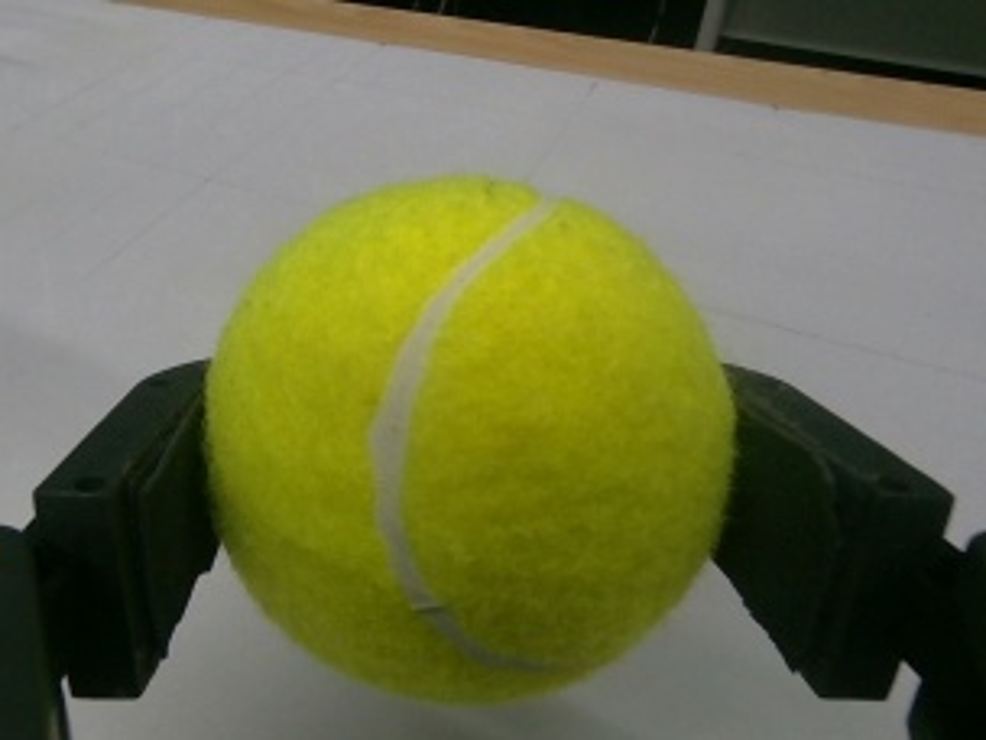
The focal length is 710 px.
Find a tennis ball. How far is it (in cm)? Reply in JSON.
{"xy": [468, 433], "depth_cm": 5.3}
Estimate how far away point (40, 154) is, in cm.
31.3
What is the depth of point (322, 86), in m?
0.347
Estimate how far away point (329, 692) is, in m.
0.146
